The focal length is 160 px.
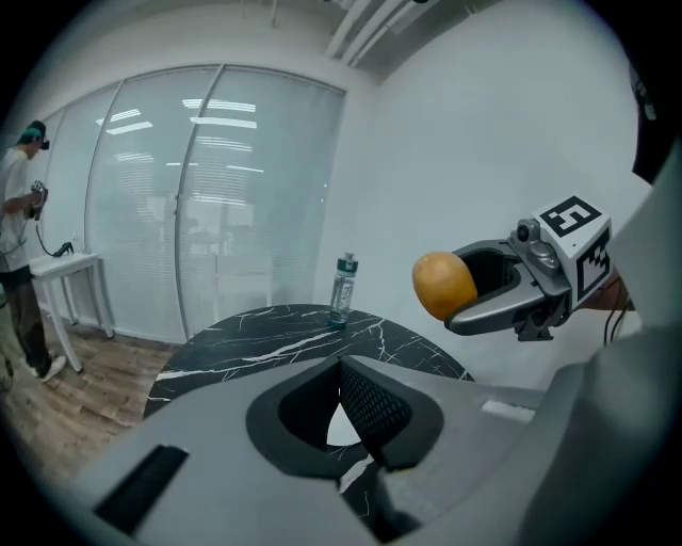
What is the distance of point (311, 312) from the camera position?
630 mm

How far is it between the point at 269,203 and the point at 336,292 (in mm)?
925

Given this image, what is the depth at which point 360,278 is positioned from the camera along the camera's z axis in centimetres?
102.5

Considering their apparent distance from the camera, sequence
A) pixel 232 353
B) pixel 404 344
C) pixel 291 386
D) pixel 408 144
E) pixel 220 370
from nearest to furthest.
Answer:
pixel 291 386, pixel 220 370, pixel 232 353, pixel 404 344, pixel 408 144

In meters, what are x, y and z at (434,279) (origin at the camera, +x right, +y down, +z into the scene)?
(0.079, 0.005, 0.127)

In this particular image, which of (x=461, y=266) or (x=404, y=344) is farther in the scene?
(x=404, y=344)

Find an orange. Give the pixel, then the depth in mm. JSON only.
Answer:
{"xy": [444, 285], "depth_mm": 123}

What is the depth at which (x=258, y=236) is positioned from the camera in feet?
3.493

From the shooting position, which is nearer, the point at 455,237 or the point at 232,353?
the point at 232,353

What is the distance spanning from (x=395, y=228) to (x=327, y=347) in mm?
684

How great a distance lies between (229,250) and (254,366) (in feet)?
3.198

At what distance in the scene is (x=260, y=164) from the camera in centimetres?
96.1

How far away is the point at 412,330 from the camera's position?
721 mm

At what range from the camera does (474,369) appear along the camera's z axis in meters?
0.460

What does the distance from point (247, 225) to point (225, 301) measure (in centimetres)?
55.8

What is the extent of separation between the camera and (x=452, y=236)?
1.906 ft

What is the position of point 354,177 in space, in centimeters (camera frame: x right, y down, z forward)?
(9.0, -69.3, 104.9)

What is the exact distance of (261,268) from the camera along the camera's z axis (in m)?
1.056
